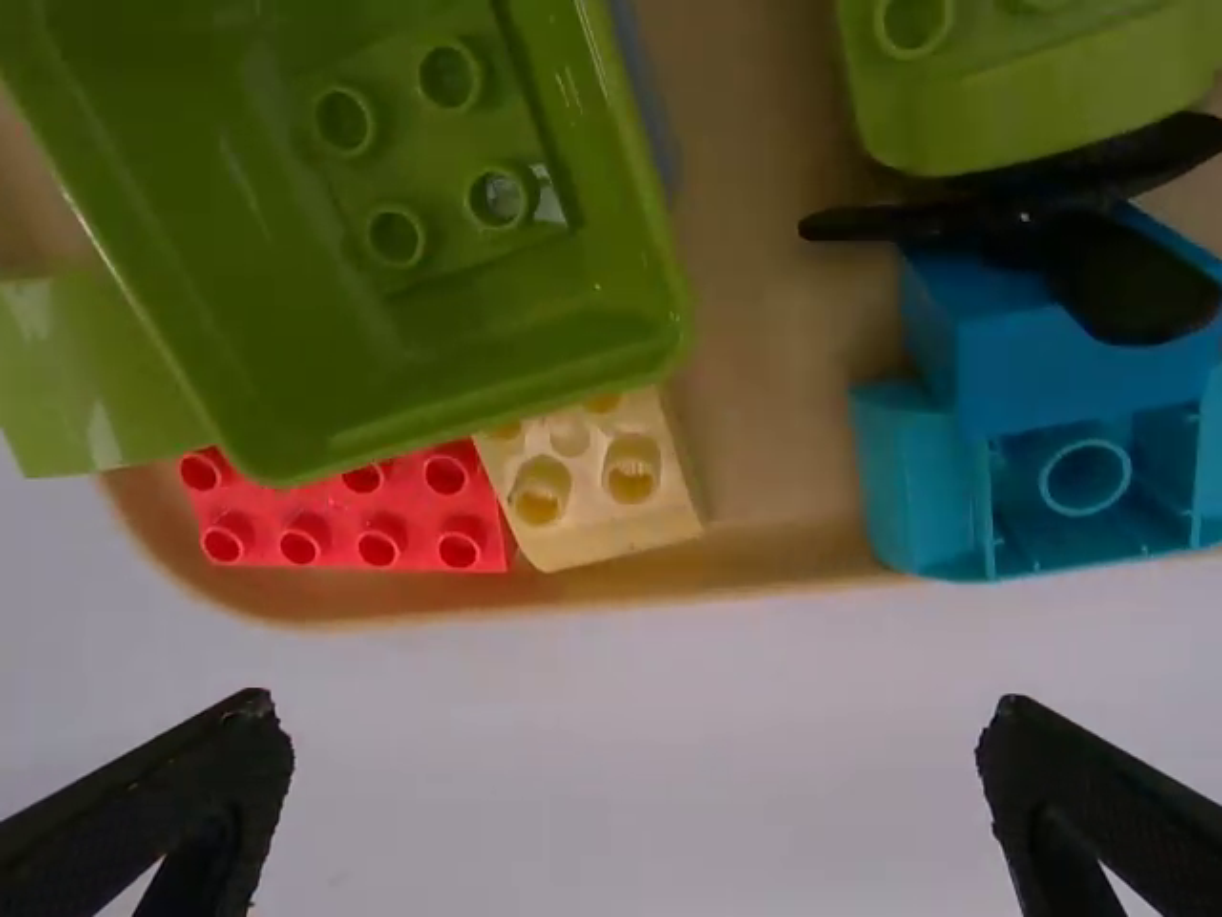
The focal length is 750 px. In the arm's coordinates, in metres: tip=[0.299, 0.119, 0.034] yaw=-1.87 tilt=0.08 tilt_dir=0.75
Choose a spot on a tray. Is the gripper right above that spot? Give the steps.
Tray: at (762, 558)
Spot straight below the gripper: (648, 553)
Offset right in the picture ≈ 0.022 m
Offset up in the picture ≈ -0.007 m
Picture right, in the arm's axes = (cos(yaw), sin(yaw)) = (cos(-1.87), sin(-1.87)) = (-0.295, -0.956)
Picture up, in the arm's axes = (-sin(yaw), cos(yaw)) = (0.956, -0.295)
Move = offset right * picture right + offset up * picture up = 0.022 * (-0.295, -0.956) + (-0.007) * (0.956, -0.295) = (-0.013, -0.019) m
Target = tip + move = (0.299, 0.119) + (-0.013, -0.019) = (0.286, 0.100) m
Distance to move = sqrt((-0.013)^2 + (-0.019)^2) = 0.023 m
Lined up (within 0.02 m)? 0.023 >= 0.02, so no
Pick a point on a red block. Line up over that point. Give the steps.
Red block: at (346, 522)
Spot straight below the gripper: (648, 553)
Offset right in the picture ≈ -0.060 m
Offset up in the picture ≈ 0.001 m
Picture right, in the arm's axes = (cos(yaw), sin(yaw)) = (cos(-1.87), sin(-1.87)) = (-0.295, -0.956)
Picture up, in the arm's axes = (-sin(yaw), cos(yaw)) = (0.956, -0.295)
Move = offset right * picture right + offset up * picture up = -0.060 * (-0.295, -0.956) + 0.001 * (0.956, -0.295) = (0.019, 0.057) m
Target = tip + move = (0.299, 0.119) + (0.019, 0.057) = (0.318, 0.176) m
Distance to move = sqrt(0.019^2 + 0.057^2) = 0.060 m
Lined up before the move (within 0.02 m)? 0.060 >= 0.02, so no
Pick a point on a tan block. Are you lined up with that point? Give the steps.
Tan block: at (594, 478)
Spot straight below the gripper: (648, 553)
Offset right in the picture ≈ -0.009 m
Offset up in the picture ≈ 0.016 m
Picture right, in the arm's axes = (cos(yaw), sin(yaw)) = (cos(-1.87), sin(-1.87)) = (-0.295, -0.956)
Picture up, in the arm's axes = (-sin(yaw), cos(yaw)) = (0.956, -0.295)
Move = offset right * picture right + offset up * picture up = -0.009 * (-0.295, -0.956) + 0.016 * (0.956, -0.295) = (0.018, 0.004) m
Target = tip + move = (0.299, 0.119) + (0.018, 0.004) = (0.317, 0.123) m
Distance to move = sqrt(0.018^2 + 0.004^2) = 0.018 m
Lined up (within 0.02 m)? 0.018 < 0.02, so yes
